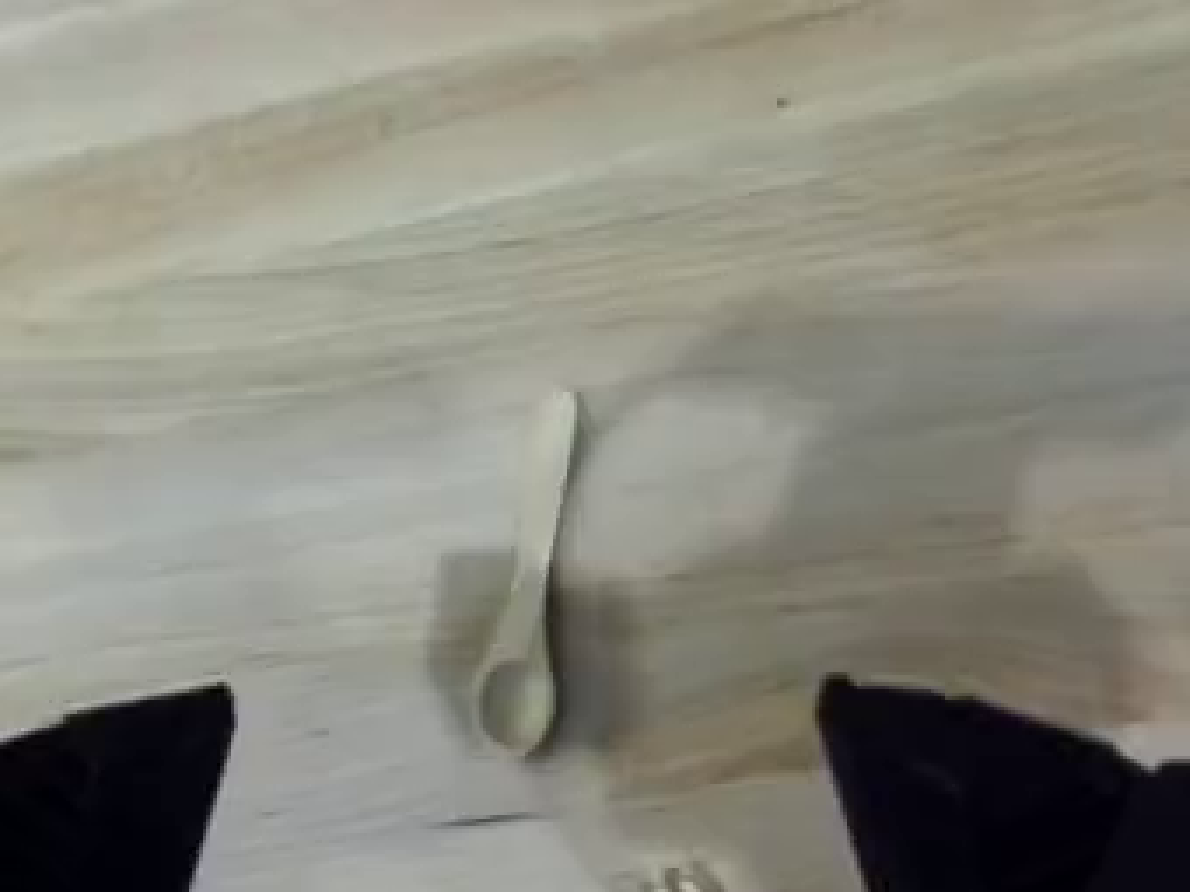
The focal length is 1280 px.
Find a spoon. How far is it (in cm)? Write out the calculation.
Pixel: (516, 683)
Edges: (510, 749), (537, 418)
Apparent size = √((537 - 510)² + (749 - 418)²) = 332 px
True size ≈ 10.0 cm
Depth = focal length · true size / apparent size = 1280 · 10.0 / 332 = 38.6 cm
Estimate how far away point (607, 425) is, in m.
0.379
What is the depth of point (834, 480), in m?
0.368
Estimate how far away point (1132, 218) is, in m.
0.352
